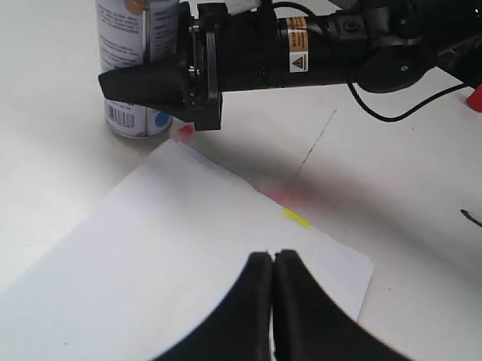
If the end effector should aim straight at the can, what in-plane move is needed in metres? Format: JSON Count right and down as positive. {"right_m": -0.101, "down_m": -0.070}
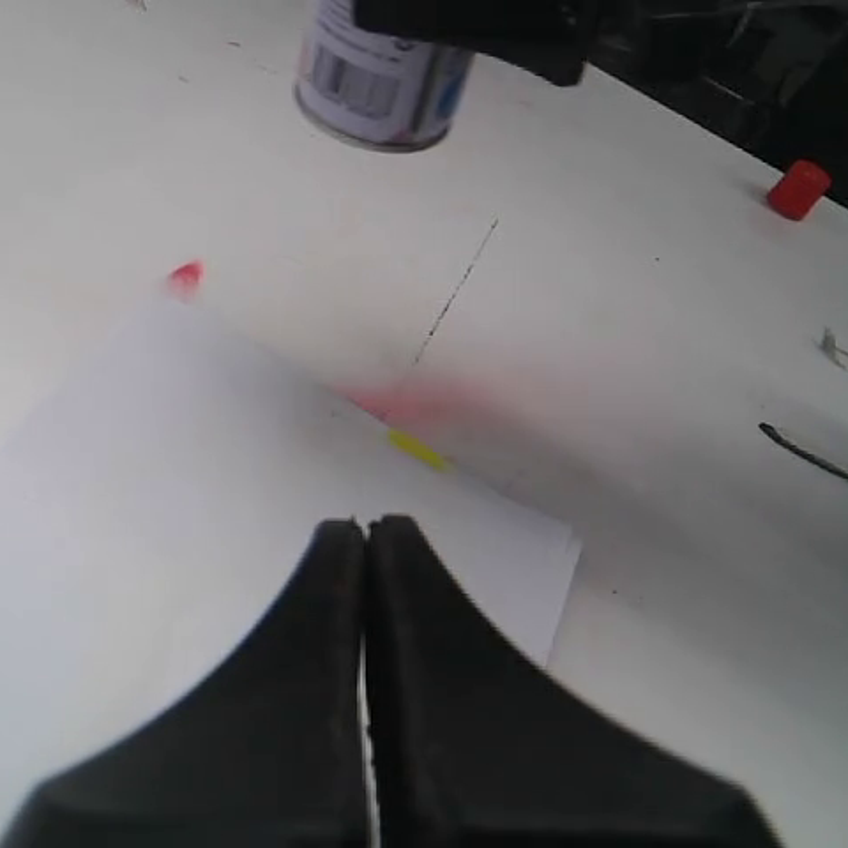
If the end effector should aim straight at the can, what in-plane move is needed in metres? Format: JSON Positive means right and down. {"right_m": 0.006, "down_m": -0.062}
